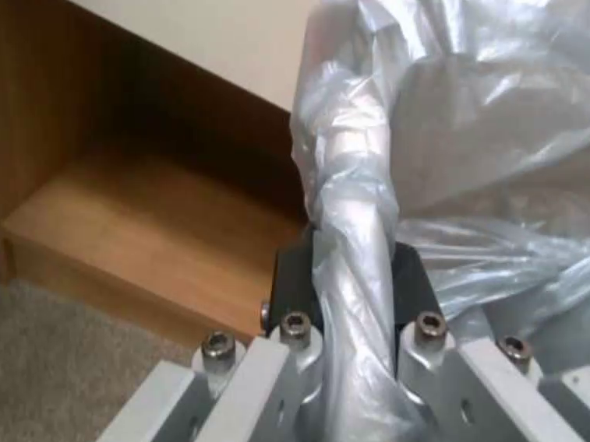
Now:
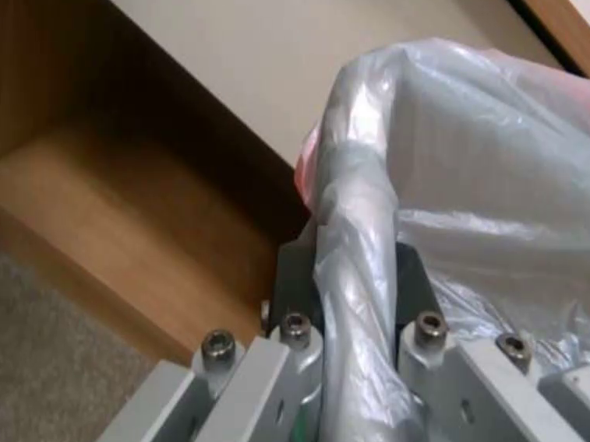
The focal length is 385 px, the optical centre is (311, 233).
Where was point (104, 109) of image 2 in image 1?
[107, 141]
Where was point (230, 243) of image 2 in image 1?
[239, 223]
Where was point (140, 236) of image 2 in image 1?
[155, 236]
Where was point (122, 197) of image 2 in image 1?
[134, 207]
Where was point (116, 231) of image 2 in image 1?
[133, 236]
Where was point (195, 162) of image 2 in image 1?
[196, 164]
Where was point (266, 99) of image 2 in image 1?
[227, 39]
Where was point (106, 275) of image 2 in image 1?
[129, 273]
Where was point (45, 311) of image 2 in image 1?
[83, 326]
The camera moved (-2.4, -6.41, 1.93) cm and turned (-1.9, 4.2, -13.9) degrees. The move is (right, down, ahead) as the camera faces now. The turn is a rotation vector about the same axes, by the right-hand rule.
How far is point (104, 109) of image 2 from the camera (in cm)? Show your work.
In image 1: (107, 141)
Lens distortion: small, but non-square pixels can throw off triangulation
Depth by eye ≈ 48.1 cm
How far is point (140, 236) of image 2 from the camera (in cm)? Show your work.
In image 1: (155, 236)
Lens distortion: small
Corrected for the turn = (155, 236) rotated by (1.9, -4.2, 13.9) degrees = (127, 181)
Disparity in y = 181 − 236 = -55 px
Pixels from centre = 181 − 233 = -52 px
Depth = (focal length × move down − pixels from centre × move ahead) / disparity = (385 × (-6.41) − (-52) × 1.93) / (-55) = (-2467.85 − (-100.36)) / (-55) = -2367.49 / (-55) = 43.0 cm
